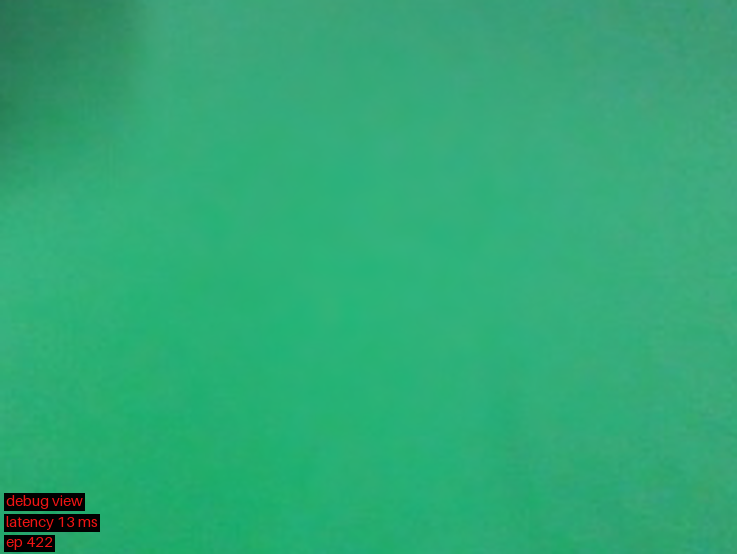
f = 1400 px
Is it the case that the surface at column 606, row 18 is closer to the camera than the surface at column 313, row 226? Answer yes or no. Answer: no
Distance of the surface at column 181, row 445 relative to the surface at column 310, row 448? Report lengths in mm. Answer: 42 mm
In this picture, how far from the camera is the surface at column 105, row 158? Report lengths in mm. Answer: 554 mm
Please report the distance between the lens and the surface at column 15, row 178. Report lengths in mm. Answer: 542 mm
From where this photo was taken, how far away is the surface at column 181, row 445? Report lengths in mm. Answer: 454 mm
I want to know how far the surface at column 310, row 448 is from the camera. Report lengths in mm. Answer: 458 mm
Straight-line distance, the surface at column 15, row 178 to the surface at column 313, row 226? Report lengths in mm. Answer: 119 mm
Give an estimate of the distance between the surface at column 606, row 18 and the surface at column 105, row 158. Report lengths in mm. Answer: 236 mm
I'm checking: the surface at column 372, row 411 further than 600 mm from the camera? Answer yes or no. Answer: no
